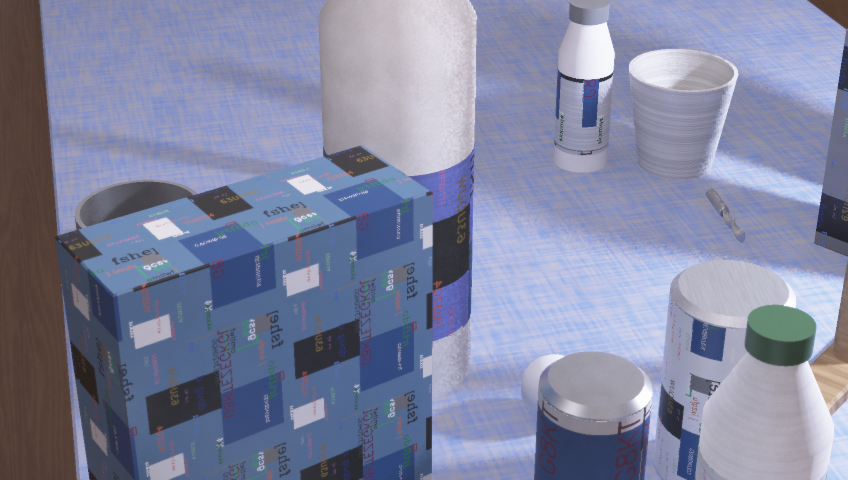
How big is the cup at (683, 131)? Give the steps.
Real span ≈ 10.7 cm
Endpoints: (683, 49), (683, 179)
Span in pixels = 179 − 49 = 130 px
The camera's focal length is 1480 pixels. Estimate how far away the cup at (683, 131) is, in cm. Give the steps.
Distance from the camera = focal length × real span / span in pixels = 1480 × 10.7 / 130 = 121.8 cm
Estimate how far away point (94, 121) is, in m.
1.248
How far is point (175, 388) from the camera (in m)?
0.653
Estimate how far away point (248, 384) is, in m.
0.677
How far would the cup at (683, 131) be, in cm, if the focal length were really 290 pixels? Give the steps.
Distance from the camera = focal length × real span / span in pixels = 290 × 10.7 / 130 = 23.9 cm
